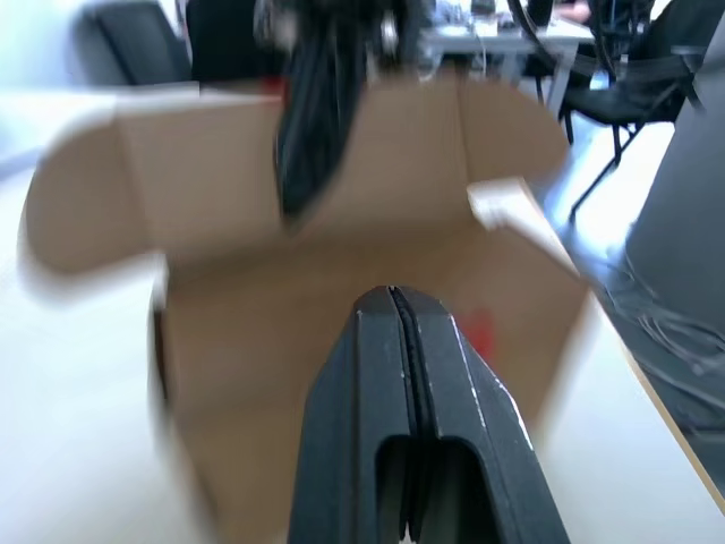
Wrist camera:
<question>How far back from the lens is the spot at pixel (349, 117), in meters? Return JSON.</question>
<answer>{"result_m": 0.168}</answer>
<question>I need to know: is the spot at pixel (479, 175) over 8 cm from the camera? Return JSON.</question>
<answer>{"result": true}</answer>
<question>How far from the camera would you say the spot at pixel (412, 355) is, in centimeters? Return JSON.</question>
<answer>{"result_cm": 6.7}</answer>
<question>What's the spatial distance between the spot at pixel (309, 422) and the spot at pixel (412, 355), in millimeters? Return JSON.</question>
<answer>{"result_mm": 18}</answer>
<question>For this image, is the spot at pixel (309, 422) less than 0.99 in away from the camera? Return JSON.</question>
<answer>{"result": false}</answer>
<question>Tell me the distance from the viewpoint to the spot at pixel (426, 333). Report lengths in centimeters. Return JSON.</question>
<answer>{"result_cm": 7.0}</answer>
